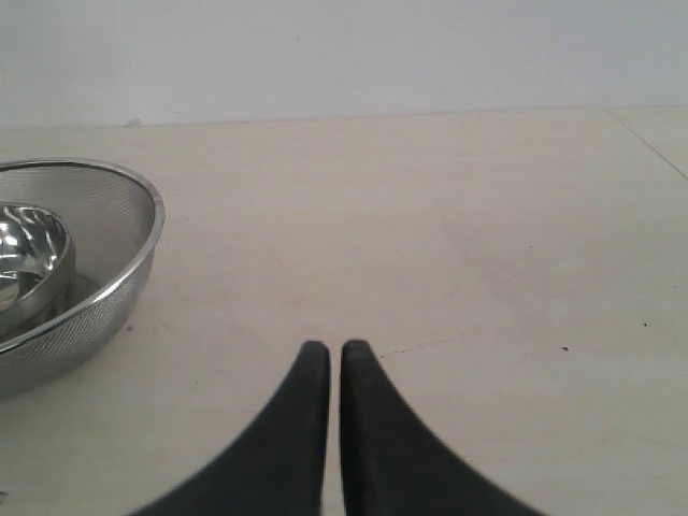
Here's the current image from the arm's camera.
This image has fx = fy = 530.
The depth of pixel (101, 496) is 10 in.
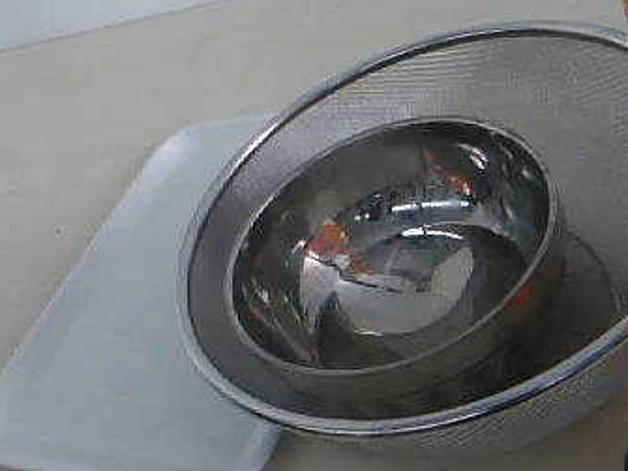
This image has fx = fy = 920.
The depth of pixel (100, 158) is 27 in.
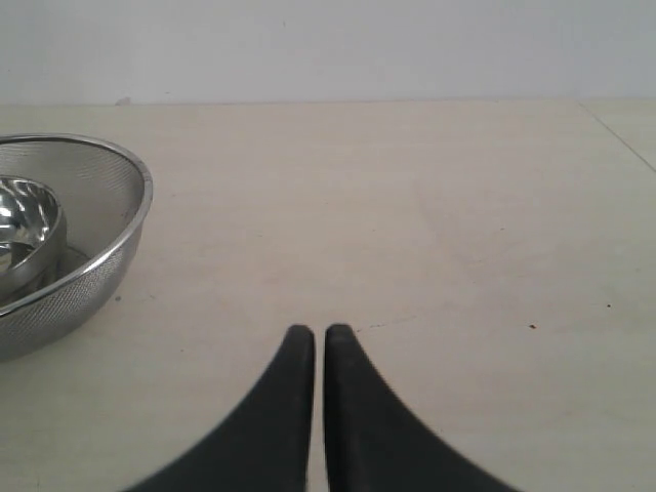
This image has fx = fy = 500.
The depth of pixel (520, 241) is 16 in.
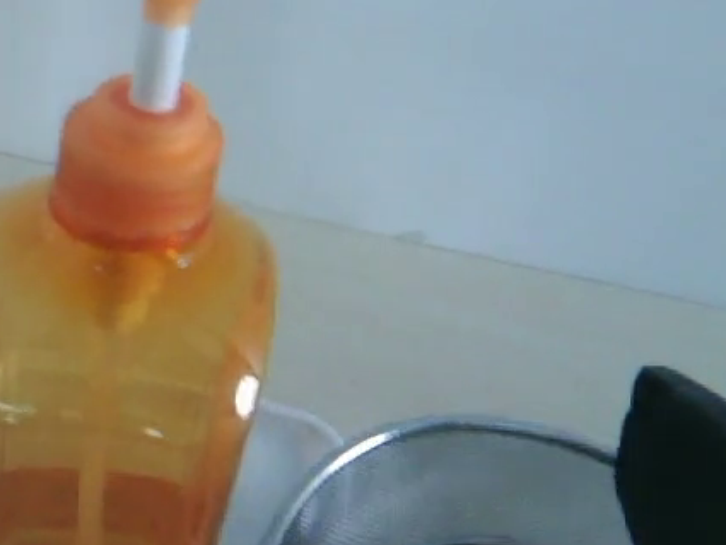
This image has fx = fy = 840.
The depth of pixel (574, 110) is 22 in.
